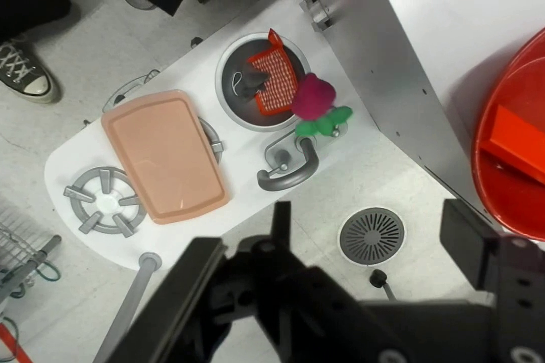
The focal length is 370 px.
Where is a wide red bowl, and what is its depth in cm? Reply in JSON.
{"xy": [542, 88], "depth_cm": 26.9}
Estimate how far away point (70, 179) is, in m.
0.653
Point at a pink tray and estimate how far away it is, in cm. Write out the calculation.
Location: (170, 157)
Edges: (139, 97), (193, 218)
Size in pixels = √((193 - 139)² + (218 - 97)²) = 133 px
Actual size ≈ 22.7 cm
Depth = focal length × actual size / size in pixels = 370 × 22.7 / 133 = 63.2 cm
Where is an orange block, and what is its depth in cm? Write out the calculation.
Location: (534, 151)
Edges: (521, 171), (544, 133)
Size in pixels = √((544 - 521)² + (171 - 133)²) = 44 px
Actual size ≈ 3.3 cm
Depth = focal length × actual size / size in pixels = 370 × 3.3 / 44 = 27.8 cm
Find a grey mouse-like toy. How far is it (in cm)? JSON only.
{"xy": [249, 80], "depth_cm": 64.5}
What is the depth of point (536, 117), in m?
0.280
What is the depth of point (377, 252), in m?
1.267
